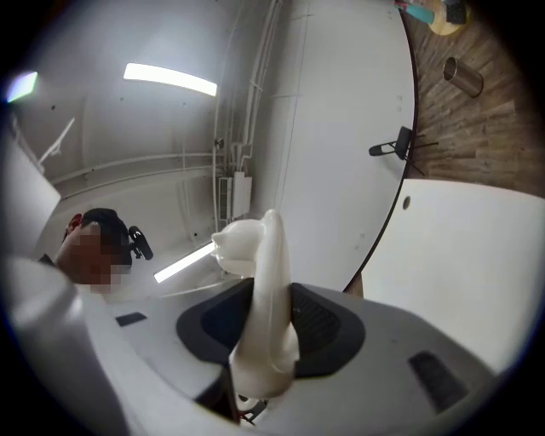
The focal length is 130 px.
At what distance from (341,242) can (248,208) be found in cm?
219.2

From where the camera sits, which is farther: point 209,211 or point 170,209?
point 209,211

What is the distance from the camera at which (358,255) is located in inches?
89.17

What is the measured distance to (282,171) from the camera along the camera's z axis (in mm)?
2556

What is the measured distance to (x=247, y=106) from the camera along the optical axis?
1795 millimetres

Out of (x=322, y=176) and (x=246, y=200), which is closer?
(x=322, y=176)

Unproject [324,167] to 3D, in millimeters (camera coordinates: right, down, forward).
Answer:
(926, -865, 2121)

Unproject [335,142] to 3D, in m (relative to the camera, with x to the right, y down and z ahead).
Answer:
(1.080, -1.239, 1.869)

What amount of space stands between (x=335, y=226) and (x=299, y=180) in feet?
3.71

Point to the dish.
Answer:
(266, 298)

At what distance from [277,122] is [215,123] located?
1.24 m

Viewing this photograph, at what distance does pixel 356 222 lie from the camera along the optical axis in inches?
83.39

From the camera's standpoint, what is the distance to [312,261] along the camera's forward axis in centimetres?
286.7

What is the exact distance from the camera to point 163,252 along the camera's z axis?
77.69 inches

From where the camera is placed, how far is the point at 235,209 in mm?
2658

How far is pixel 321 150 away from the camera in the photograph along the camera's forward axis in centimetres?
203.5

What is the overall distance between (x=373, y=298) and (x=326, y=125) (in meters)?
2.43
